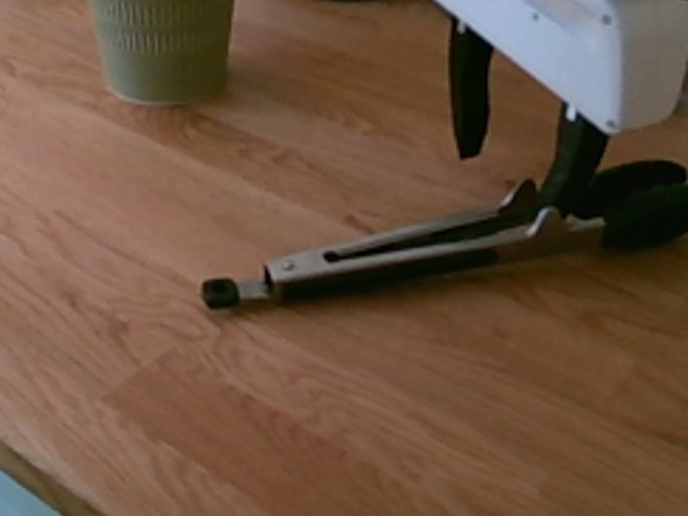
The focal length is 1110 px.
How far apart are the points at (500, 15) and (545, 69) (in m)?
0.047
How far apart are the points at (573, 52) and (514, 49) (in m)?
0.052
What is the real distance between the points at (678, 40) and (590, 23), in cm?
4.3
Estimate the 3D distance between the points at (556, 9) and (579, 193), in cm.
11.4
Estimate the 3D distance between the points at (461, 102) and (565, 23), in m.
0.133
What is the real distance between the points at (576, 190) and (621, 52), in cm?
12.2
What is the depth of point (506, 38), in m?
0.618
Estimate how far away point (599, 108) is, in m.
0.555
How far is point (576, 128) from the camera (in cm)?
58.8
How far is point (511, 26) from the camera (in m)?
0.611
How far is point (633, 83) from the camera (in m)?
0.531
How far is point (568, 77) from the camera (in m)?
0.574
